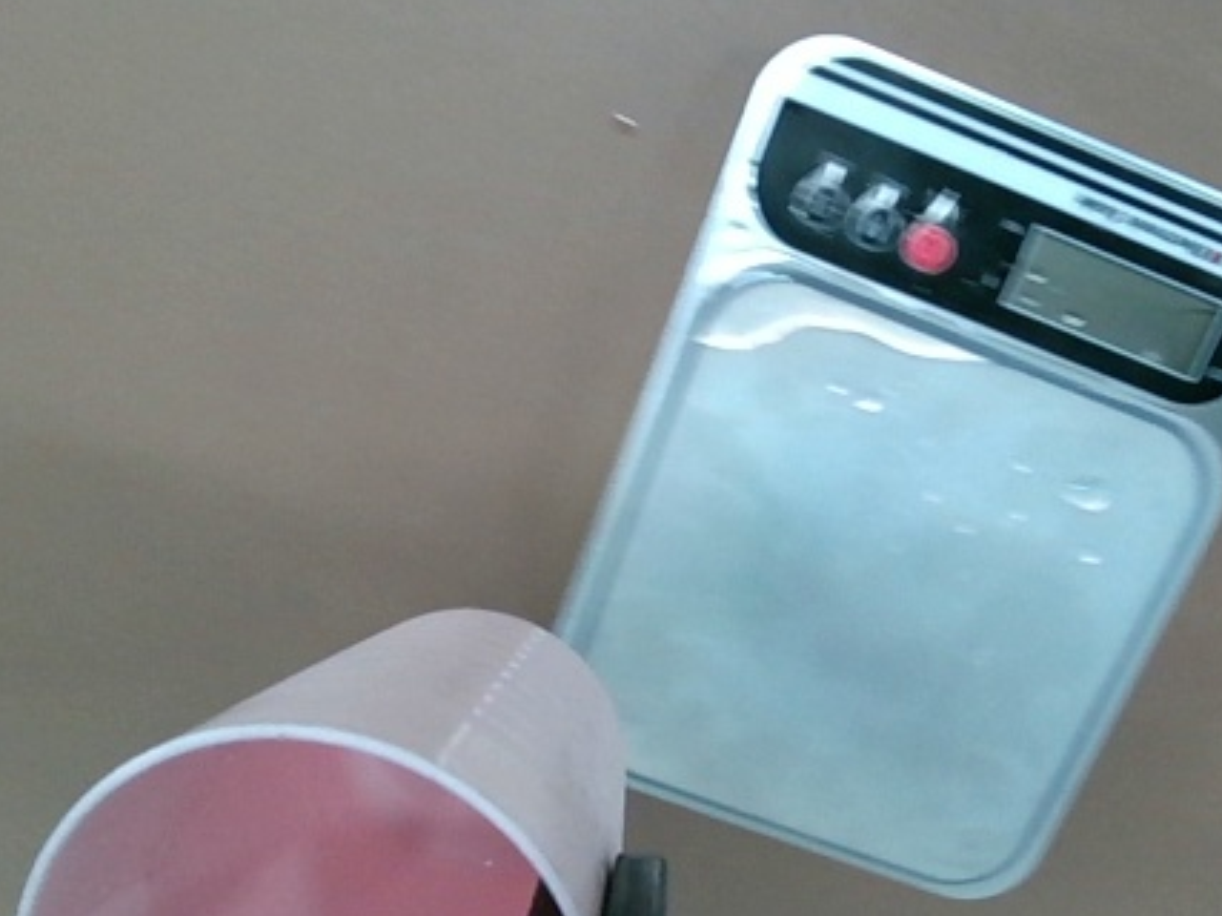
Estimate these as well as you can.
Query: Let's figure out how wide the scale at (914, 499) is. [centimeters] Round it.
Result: Roughly 14 cm.
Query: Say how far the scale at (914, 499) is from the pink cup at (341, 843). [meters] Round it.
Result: Approximately 0.15 m.
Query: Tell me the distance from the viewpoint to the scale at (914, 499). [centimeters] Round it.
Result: About 28 cm.
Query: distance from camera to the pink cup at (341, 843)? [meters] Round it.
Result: 0.21 m from the camera.
